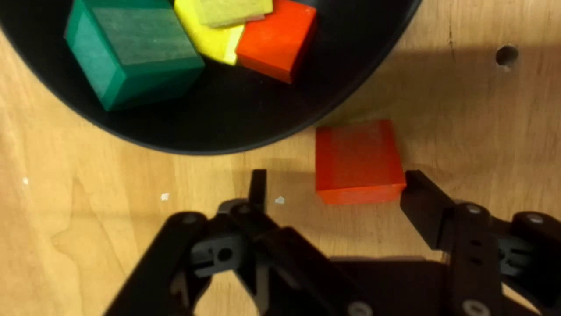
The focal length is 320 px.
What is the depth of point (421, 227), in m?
0.144
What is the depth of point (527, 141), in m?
0.162
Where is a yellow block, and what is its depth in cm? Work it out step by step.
Pixel: (215, 41)
Edge pixels: (176, 14), (236, 46)
Apparent span = √((236 - 176)² + (46 - 14)²) = 68 px
Physical span ≈ 3.1 cm
Depth = focal length × physical span / apparent span = 320 × 3.1 / 68 = 14.6 cm
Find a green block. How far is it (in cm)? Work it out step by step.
Pixel: (139, 59)
Edge pixels: (84, 72), (177, 19)
Apparent span = √((177 - 84)² + (72 - 19)²) = 107 px
Physical span ≈ 4.6 cm
Depth = focal length × physical span / apparent span = 320 × 4.6 / 107 = 13.8 cm
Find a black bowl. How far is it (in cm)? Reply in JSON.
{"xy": [242, 110], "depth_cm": 15.1}
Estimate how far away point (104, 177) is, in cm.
21.6
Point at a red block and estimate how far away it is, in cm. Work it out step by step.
Pixel: (359, 169)
Edge pixels: (315, 169), (400, 158)
Apparent span = √((400 - 315)² + (169 - 158)²) = 86 px
Physical span ≈ 3.9 cm
Depth = focal length × physical span / apparent span = 320 × 3.9 / 86 = 14.5 cm
